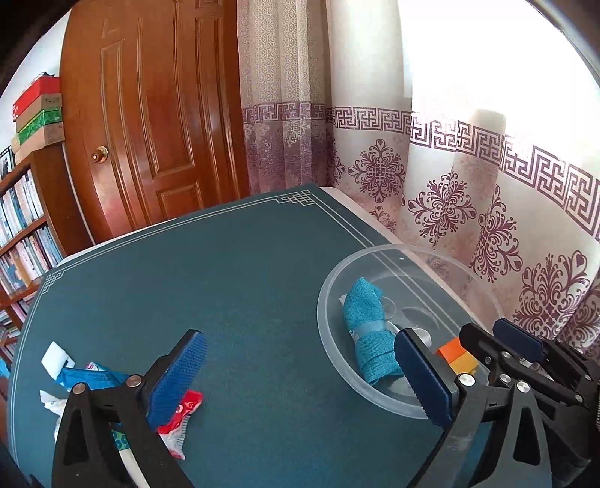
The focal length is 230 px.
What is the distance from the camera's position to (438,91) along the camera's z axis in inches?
8.07

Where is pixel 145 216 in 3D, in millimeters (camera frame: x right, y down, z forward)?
(-685, -209, 827)

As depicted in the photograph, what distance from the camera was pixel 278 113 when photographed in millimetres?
467

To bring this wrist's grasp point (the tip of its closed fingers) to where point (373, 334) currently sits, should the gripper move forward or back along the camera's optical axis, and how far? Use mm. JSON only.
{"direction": "forward", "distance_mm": 61}

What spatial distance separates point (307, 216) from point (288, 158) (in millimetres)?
196

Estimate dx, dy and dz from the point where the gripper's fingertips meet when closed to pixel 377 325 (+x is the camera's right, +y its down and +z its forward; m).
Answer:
(0.069, 0.022, 0.069)

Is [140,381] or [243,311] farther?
[243,311]

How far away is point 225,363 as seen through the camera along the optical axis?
0.693ft

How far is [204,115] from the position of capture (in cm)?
72.0

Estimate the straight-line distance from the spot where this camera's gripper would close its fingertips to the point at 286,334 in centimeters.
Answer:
11.7

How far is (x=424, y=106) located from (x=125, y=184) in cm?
103.5

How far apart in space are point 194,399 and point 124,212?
97.7cm

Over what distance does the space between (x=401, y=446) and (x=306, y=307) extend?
0.605 feet

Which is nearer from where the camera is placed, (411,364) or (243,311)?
(411,364)

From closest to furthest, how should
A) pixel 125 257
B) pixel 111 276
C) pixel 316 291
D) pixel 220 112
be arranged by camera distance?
pixel 316 291 → pixel 111 276 → pixel 125 257 → pixel 220 112

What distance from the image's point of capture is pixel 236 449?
5.66 inches

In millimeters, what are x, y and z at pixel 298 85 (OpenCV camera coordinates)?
(-8, -402, 409)

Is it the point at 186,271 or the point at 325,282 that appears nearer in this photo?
the point at 325,282

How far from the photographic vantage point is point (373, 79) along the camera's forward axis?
329mm

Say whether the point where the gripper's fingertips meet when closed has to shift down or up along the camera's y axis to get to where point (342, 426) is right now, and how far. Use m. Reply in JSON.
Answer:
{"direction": "down", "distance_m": 0.104}

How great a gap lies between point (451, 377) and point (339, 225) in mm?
353

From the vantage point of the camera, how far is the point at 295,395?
0.19 m

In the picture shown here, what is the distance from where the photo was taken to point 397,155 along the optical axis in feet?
1.38

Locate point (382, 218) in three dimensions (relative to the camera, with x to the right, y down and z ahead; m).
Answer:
(0.194, -0.109, 0.525)

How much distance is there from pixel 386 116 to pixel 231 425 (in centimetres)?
55.2

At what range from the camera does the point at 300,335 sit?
238 millimetres

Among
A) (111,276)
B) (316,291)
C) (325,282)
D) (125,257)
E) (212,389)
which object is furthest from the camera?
(125,257)
